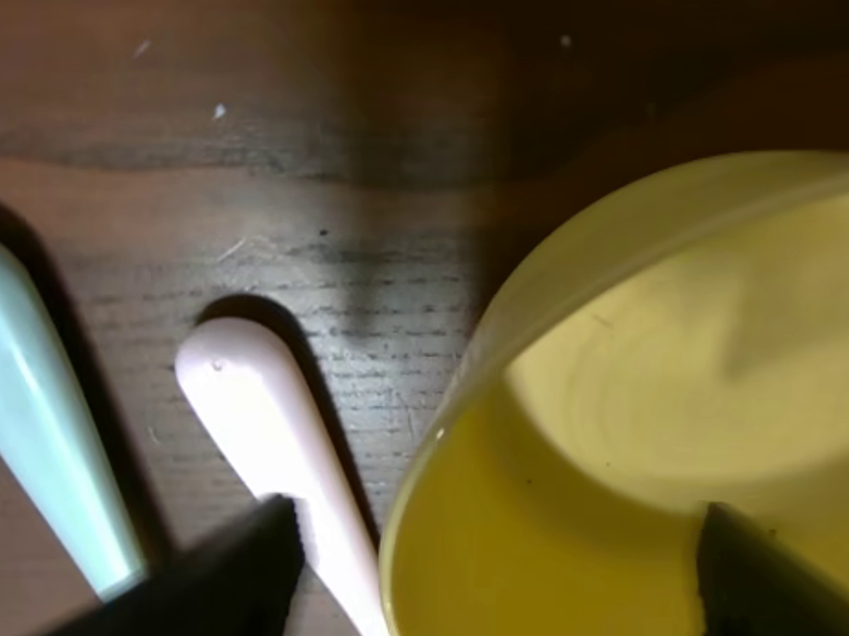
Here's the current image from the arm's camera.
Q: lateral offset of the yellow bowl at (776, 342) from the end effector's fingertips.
Right: 5.5 centimeters
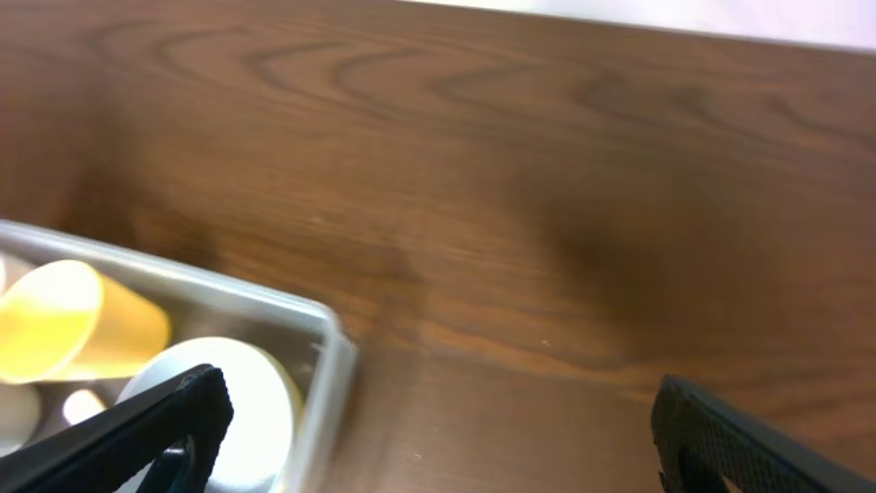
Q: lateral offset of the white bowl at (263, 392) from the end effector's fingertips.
Left: 12.2 centimeters
